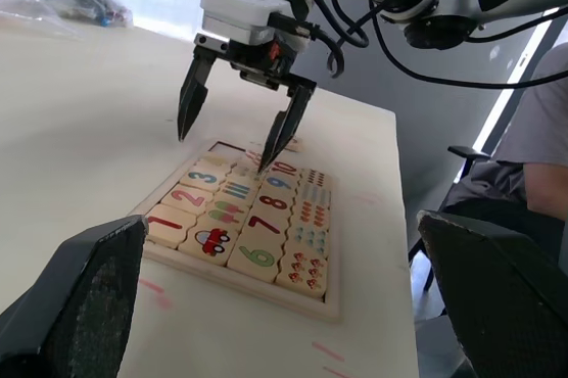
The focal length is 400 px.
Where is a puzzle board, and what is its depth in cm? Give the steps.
Position in the image: (256, 235)
Edge pixels: (161, 184), (338, 247)
Span in the image = √((338 − 161)² + (247 − 184)²) = 188 px
Actual span ≈ 12.9 cm
Distance from the camera = focal length × actual span ÷ span in the image = 400 × 12.9 ÷ 188 = 27.4 cm
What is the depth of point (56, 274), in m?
0.065
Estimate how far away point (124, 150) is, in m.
0.318
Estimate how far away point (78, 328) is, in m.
0.062
